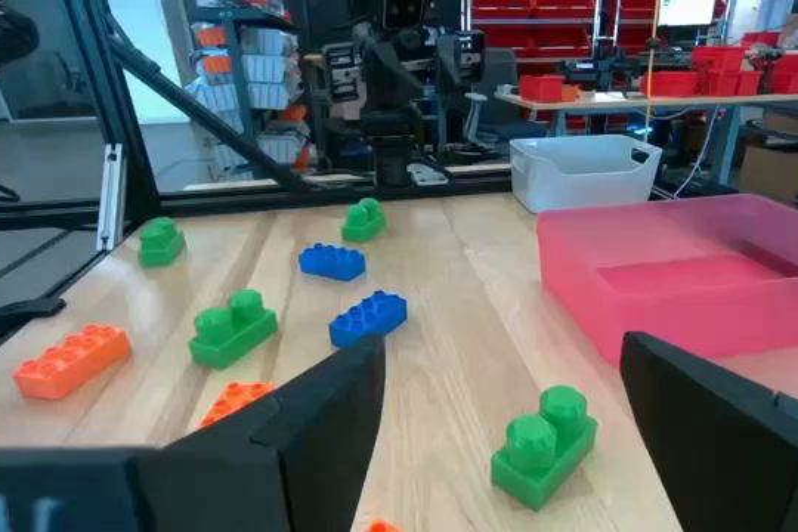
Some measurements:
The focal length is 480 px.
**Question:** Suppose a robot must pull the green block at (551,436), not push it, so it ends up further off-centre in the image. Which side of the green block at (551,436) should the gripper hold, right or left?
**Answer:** Right

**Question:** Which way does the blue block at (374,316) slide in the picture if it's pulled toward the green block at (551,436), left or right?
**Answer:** Right

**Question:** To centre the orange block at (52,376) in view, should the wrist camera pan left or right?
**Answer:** Left

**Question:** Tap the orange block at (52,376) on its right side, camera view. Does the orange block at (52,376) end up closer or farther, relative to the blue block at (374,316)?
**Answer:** Farther

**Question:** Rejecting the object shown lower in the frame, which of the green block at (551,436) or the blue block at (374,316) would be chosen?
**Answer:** The blue block

